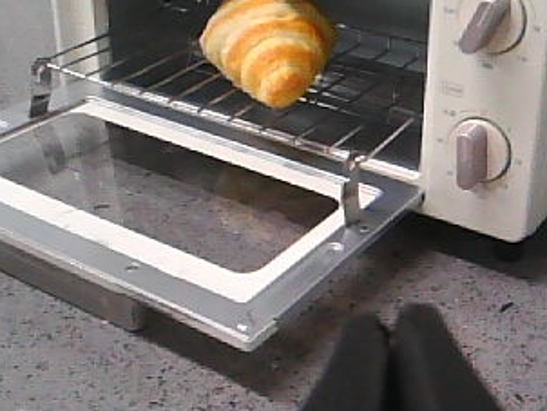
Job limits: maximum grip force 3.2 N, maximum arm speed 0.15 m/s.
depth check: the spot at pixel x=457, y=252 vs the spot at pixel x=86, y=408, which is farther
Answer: spot at pixel x=457, y=252
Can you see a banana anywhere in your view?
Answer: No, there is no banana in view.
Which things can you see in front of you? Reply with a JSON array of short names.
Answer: ["toaster oven", "croissant", "wire rack", "glass oven door", "control knobs", "speckled grey countertop", "dark gripper fingers"]
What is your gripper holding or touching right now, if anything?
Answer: The gripper does not appear to be holding or touching anything.
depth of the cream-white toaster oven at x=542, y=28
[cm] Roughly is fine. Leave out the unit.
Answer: 43
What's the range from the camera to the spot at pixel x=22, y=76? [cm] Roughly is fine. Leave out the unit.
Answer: 78
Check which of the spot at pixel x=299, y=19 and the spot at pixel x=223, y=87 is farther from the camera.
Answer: spot at pixel x=223, y=87
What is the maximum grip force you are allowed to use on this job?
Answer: 3.2 N
